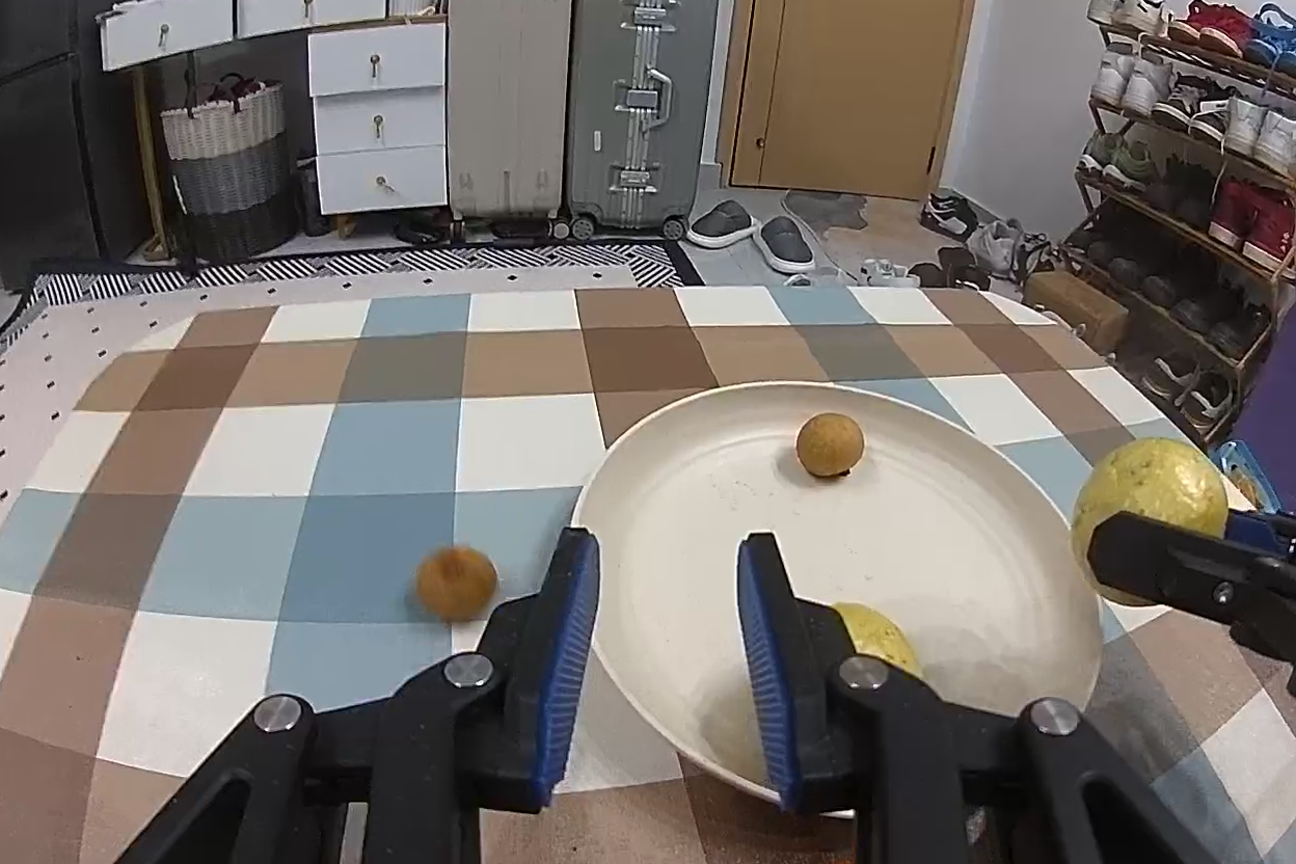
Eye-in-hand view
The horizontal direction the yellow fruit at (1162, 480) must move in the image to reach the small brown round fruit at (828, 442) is left.
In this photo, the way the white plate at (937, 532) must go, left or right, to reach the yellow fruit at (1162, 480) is right.
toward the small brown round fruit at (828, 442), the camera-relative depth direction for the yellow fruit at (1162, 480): farther
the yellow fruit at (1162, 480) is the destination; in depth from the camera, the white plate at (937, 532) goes closer
